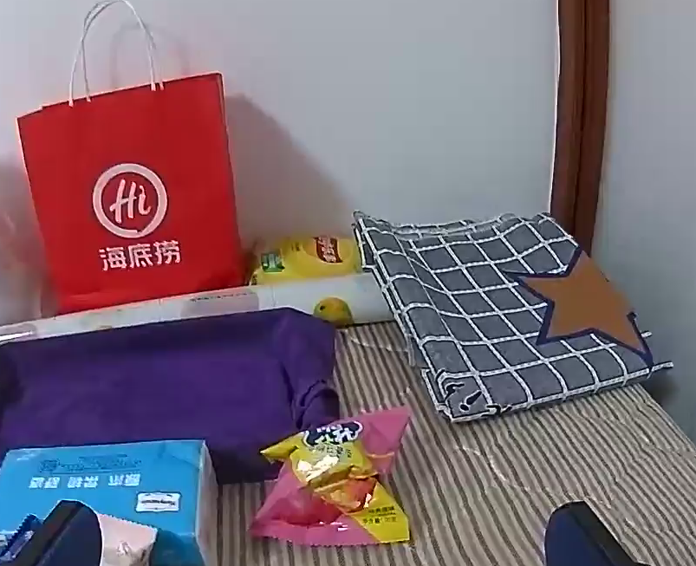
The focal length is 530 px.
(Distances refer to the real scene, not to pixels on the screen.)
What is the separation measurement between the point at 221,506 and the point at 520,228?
1.586 feet

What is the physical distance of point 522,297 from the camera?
1.829ft

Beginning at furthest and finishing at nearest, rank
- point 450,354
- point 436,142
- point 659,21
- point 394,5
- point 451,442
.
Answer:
point 436,142
point 394,5
point 659,21
point 450,354
point 451,442

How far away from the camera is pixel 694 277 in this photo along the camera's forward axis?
515 mm

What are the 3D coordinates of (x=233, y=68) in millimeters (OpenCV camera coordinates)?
(-136, -266, 609)

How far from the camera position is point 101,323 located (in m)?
0.522

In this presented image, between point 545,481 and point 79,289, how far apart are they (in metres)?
0.526

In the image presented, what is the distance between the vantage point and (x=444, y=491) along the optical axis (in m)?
0.356

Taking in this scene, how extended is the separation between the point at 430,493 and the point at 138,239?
405 millimetres

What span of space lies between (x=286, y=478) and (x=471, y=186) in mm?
531

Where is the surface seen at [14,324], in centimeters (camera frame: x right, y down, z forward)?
(-39.3, 3.8, 54.2)

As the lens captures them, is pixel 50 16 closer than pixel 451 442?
No

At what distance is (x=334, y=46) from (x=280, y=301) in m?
0.325

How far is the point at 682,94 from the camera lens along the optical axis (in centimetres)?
49.0

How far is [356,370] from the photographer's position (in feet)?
1.663

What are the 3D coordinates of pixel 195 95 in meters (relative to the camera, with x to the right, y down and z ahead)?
(-0.150, -0.192, 0.499)

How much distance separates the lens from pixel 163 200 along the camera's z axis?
54.3 cm

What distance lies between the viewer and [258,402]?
44.7 centimetres

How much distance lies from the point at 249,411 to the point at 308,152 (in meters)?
0.363

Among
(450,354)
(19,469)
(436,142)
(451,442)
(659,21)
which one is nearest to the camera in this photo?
(19,469)

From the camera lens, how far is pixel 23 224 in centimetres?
60.9

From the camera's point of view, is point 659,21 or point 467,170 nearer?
point 659,21

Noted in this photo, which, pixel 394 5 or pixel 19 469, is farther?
pixel 394 5
